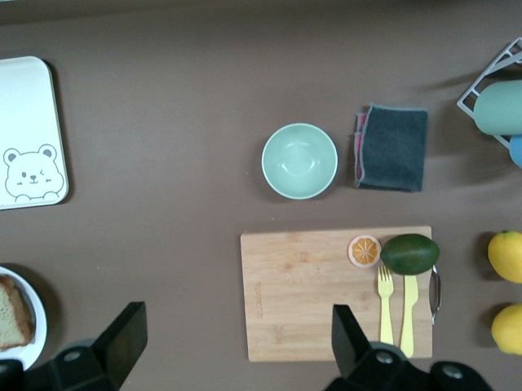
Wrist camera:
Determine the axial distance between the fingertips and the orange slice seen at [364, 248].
approx. 369 millimetres
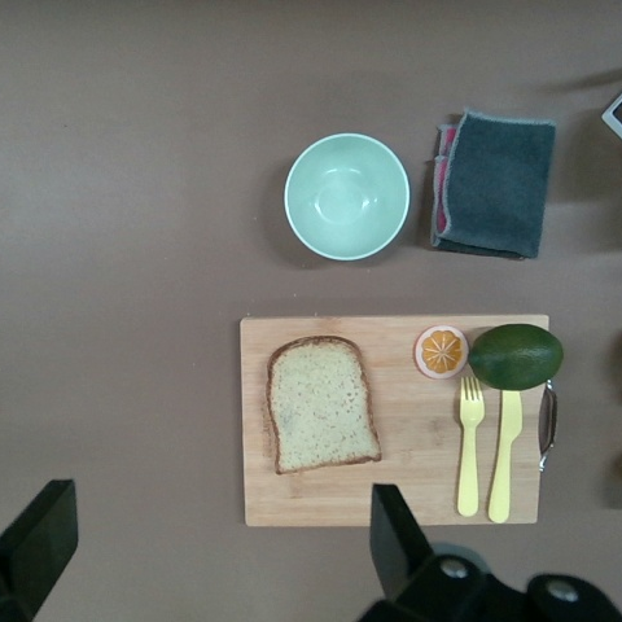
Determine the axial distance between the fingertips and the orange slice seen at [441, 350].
approx. 366 millimetres
